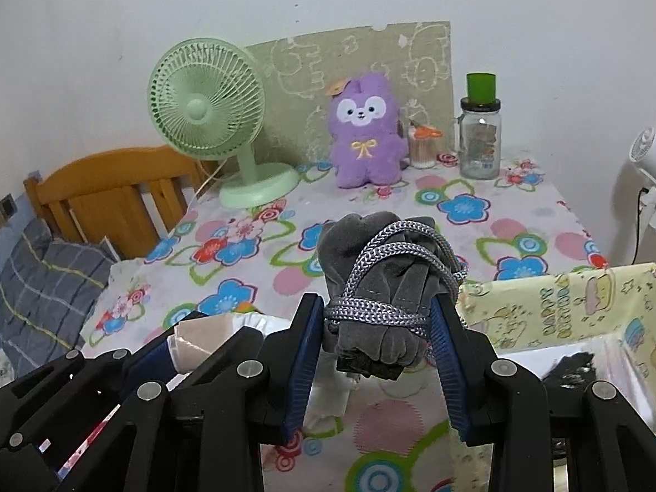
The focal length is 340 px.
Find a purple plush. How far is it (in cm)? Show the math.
Location: (367, 148)
Opposite edges: (330, 132), (397, 127)
Span in pixels = √((397 − 330)² + (132 − 127)²) = 67 px
Physical span ≈ 12.6 cm
Distance from the camera = focal length × physical span ÷ span in pixels = 340 × 12.6 ÷ 67 = 63.9 cm
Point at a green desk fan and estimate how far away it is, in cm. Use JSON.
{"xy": [204, 91], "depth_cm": 45.2}
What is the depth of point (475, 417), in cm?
6.6
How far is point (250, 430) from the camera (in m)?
0.061
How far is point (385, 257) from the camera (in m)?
0.113
